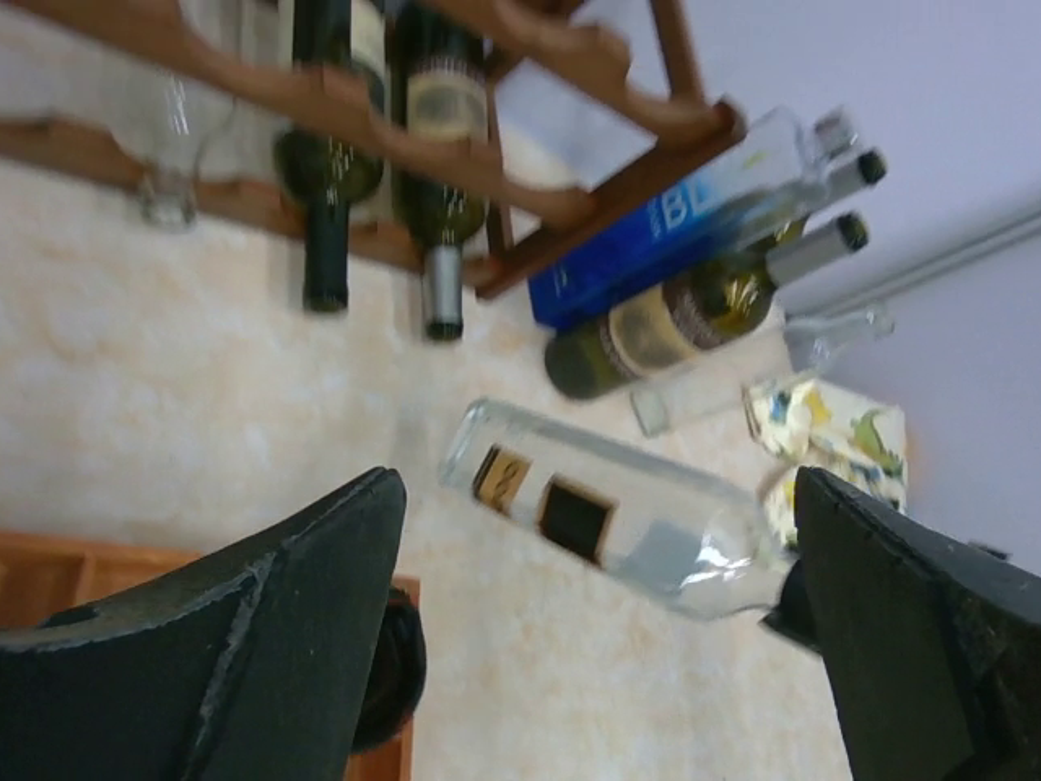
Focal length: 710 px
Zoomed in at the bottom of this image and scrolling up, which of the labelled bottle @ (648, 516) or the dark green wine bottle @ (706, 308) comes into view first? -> The labelled bottle
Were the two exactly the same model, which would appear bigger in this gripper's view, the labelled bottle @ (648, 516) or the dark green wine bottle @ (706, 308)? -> The labelled bottle
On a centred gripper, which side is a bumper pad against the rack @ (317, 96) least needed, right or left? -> Right
